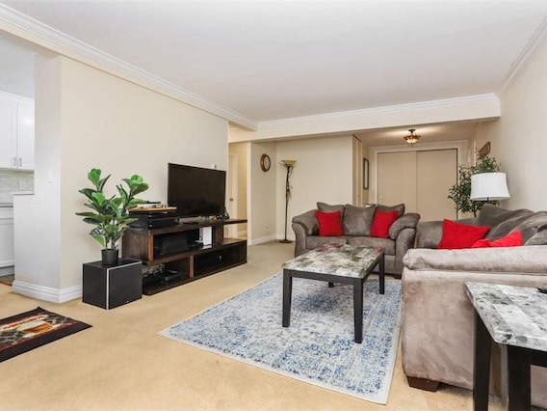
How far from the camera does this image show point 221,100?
460 cm

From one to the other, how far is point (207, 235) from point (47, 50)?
8.15ft

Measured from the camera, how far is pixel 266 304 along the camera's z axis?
273 centimetres

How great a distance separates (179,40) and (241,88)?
1.32 m

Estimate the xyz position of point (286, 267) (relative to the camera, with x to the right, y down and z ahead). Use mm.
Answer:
(95, 456, 2281)

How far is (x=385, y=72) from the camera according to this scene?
141 inches

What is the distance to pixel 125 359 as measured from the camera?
1.82 m

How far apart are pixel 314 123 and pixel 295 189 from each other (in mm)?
1845

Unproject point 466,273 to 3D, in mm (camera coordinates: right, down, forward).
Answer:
(887, 312, 1439)

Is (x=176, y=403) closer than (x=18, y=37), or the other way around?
(x=176, y=403)

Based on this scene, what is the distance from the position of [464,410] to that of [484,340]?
1.38 feet

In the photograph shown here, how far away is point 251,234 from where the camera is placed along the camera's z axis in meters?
6.21

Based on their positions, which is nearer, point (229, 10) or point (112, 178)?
point (229, 10)

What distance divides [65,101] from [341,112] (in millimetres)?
3876

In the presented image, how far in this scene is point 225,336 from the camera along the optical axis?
83.2 inches

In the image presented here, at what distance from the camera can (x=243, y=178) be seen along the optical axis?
699 cm

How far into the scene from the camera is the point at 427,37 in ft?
9.18

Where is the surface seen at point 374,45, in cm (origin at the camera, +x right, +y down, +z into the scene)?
(95, -151, 295)

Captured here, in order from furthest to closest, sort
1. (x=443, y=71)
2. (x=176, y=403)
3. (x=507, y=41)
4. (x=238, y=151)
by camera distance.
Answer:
1. (x=238, y=151)
2. (x=443, y=71)
3. (x=507, y=41)
4. (x=176, y=403)

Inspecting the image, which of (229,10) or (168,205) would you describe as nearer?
(229,10)

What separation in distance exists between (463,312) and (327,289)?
1.75 m

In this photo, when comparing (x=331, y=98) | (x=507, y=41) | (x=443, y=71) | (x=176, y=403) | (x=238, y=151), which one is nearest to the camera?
(x=176, y=403)

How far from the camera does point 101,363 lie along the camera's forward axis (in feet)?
5.83
